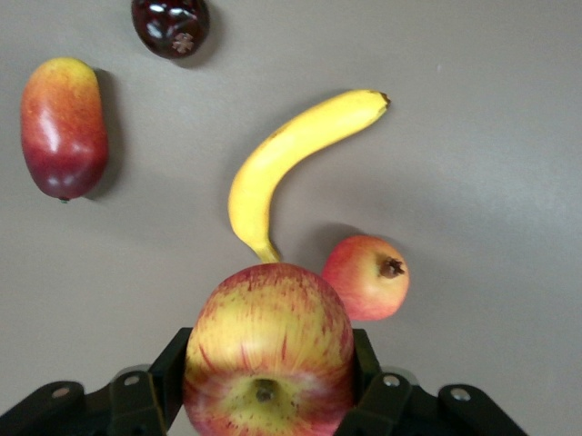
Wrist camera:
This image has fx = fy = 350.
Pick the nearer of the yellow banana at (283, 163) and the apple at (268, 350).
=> apple
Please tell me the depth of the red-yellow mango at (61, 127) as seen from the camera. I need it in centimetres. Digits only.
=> 28.7
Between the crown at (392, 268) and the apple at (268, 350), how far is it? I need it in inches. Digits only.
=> 7.4
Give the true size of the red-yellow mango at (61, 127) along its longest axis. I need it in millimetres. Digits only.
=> 116
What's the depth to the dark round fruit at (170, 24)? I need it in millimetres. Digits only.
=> 272
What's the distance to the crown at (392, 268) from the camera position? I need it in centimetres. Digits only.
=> 28.4
